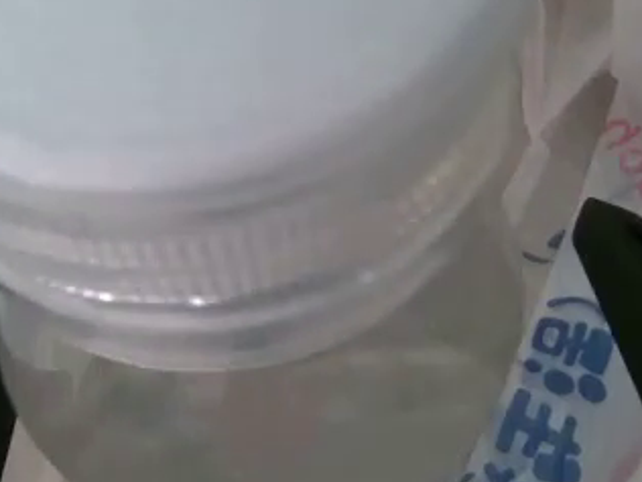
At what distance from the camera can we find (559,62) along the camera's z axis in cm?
28.2

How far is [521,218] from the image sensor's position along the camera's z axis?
0.26 metres

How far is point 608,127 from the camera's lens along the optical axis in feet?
0.88

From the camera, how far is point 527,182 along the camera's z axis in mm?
262

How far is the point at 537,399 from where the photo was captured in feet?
0.71

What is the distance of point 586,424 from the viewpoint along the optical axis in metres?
0.21

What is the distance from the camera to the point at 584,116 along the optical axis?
0.893 ft
